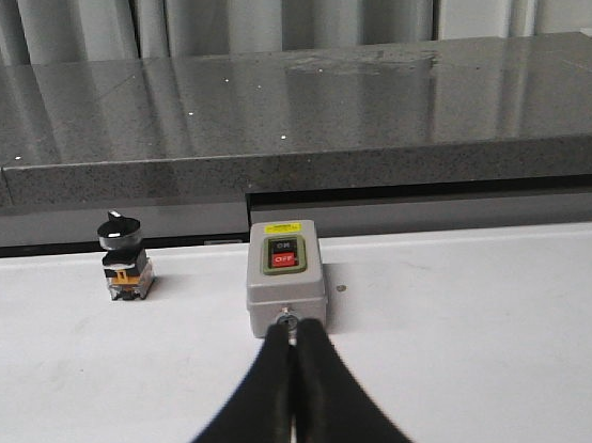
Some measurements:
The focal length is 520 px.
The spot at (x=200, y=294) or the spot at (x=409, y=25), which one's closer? spot at (x=200, y=294)
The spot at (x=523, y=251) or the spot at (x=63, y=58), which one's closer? spot at (x=523, y=251)
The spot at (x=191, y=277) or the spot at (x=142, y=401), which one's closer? spot at (x=142, y=401)
